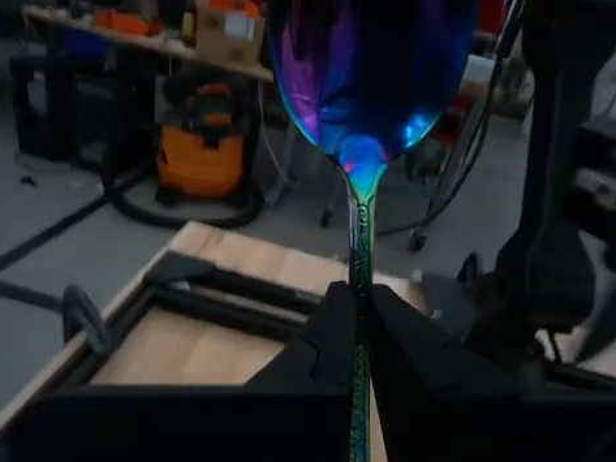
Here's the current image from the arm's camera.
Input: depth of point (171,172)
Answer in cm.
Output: Point (171,172) sits about 234 centimetres away.
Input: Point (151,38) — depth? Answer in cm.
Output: Somewhere near 244 centimetres.
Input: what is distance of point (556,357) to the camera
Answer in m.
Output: Around 0.46 metres.
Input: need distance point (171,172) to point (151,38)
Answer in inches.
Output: roughly 31 inches
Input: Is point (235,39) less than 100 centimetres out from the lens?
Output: No.
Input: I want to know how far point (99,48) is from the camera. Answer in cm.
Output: 264 centimetres.
